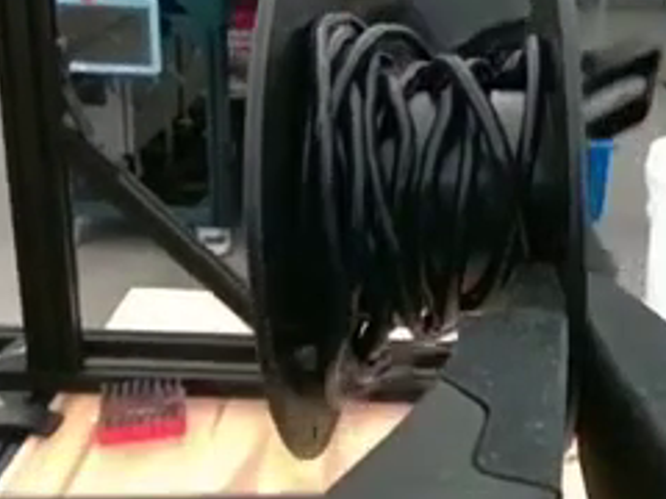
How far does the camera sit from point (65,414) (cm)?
Approx. 77.1 centimetres
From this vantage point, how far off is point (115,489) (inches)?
Approx. 27.2 inches
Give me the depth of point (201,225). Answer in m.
Approx. 2.746 metres
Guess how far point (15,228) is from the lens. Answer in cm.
Approx. 73.8 centimetres
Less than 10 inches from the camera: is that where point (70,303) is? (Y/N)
N
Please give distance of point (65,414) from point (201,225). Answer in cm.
Approx. 199.2 centimetres
